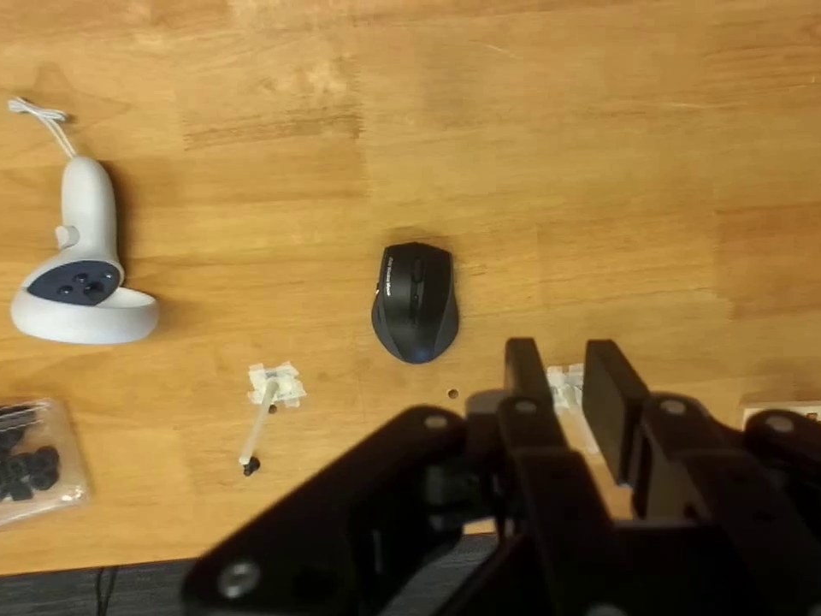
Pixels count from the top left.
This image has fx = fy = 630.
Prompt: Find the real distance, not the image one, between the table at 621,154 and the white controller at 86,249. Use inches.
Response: About 15.9 inches

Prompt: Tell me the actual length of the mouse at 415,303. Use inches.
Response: About 4.0 inches

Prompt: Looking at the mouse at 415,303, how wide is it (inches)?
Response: About 2.6 inches

